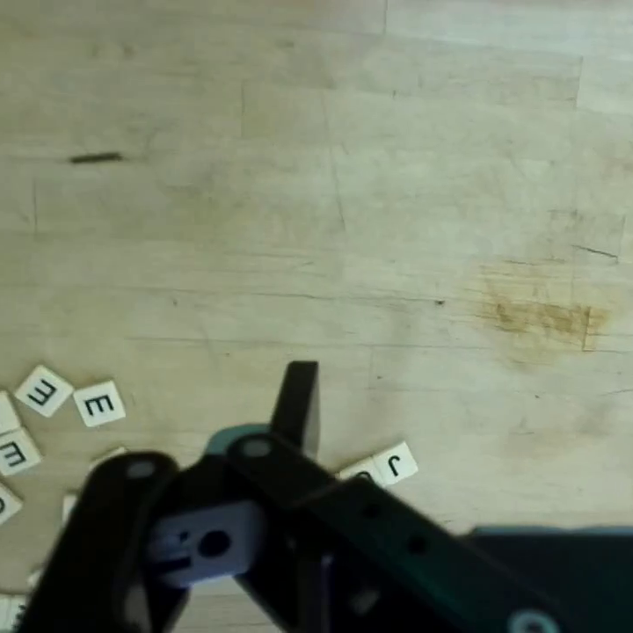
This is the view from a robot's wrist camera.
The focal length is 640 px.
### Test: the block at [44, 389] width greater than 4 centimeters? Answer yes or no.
No.

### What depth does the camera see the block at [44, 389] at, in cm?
29.2 centimeters.

